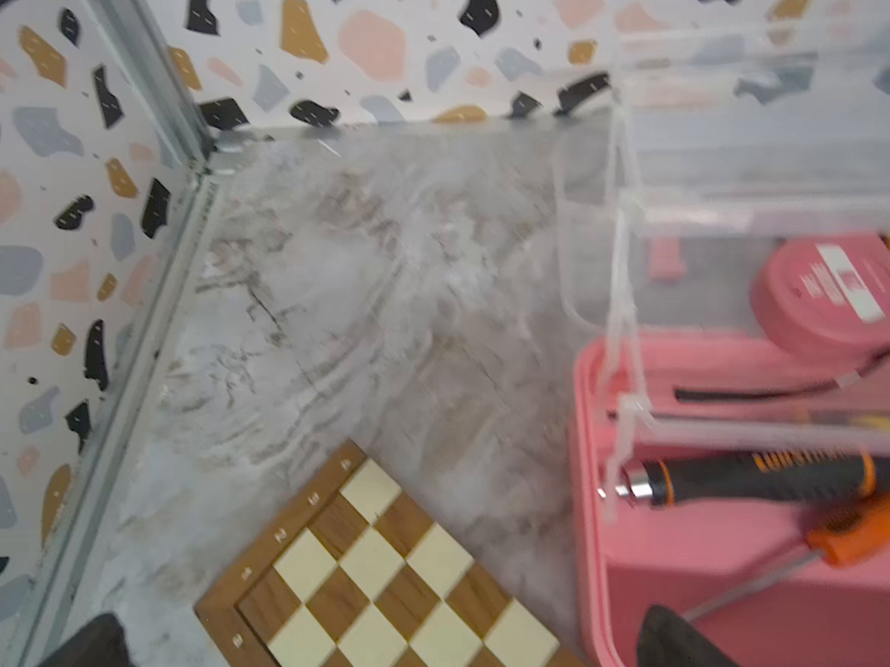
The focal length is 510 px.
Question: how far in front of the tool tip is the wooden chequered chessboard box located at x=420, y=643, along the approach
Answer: 98 mm

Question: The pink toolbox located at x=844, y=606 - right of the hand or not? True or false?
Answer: True

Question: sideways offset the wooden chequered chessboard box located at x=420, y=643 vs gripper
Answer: Right 19 mm

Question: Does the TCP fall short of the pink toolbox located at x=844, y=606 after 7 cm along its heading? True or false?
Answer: True

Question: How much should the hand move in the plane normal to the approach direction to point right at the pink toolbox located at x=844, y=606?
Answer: Right 233 mm, down 137 mm

